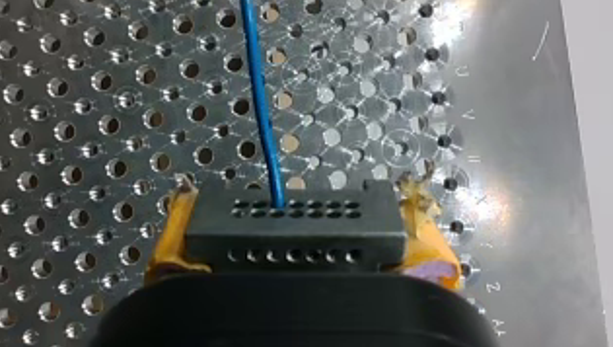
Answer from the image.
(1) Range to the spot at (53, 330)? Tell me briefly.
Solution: From where the picture was taken, the spot at (53, 330) is about 267 millimetres away.
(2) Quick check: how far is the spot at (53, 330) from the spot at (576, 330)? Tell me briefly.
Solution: The real-world distance between the spot at (53, 330) and the spot at (576, 330) is approximately 244 millimetres.
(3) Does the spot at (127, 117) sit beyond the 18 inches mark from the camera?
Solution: No.
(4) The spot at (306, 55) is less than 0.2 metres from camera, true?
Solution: No.
